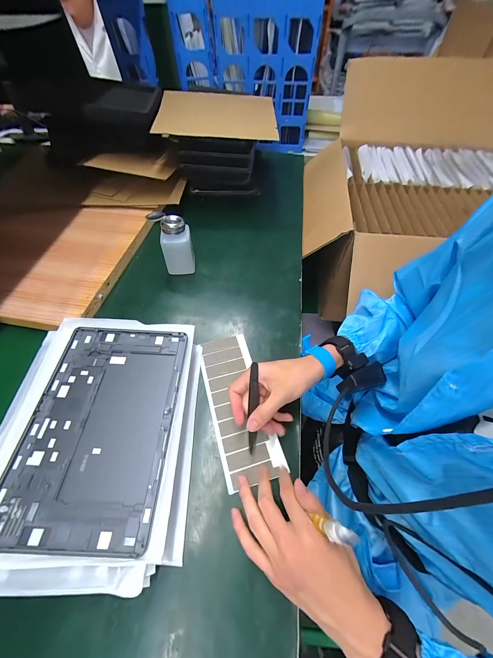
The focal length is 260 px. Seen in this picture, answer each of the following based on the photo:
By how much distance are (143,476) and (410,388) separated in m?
0.305

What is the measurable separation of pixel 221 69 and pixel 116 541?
1.009m

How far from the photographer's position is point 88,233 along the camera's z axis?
554 mm

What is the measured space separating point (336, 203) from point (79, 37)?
5.243ft

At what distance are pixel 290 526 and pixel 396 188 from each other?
73.1cm

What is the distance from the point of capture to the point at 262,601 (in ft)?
0.881

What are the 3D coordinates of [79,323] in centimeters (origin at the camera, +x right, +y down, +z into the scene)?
(-25.4, -0.9, 39.2)

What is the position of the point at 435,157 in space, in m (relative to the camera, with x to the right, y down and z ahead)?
(0.527, -0.477, 0.720)

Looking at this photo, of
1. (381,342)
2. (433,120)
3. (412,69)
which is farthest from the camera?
(433,120)

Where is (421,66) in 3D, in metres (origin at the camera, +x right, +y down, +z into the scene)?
(0.479, -0.718, 0.709)

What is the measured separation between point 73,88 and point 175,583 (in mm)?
1319

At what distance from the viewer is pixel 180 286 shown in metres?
0.513

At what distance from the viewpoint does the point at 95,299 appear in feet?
1.484

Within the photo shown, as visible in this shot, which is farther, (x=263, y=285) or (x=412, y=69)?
(x=412, y=69)

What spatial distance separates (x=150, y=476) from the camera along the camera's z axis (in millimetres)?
284

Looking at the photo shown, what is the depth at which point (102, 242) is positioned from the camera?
0.543 meters

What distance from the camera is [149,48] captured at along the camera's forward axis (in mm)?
680

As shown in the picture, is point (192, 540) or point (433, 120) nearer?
point (192, 540)

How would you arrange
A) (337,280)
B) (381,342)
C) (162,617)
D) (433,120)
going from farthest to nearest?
(433,120) → (337,280) → (381,342) → (162,617)

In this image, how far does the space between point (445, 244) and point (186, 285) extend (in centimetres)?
41.7

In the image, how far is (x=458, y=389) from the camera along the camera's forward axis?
209mm

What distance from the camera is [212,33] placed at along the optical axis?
2.336 feet

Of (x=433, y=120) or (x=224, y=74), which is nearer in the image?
(x=224, y=74)
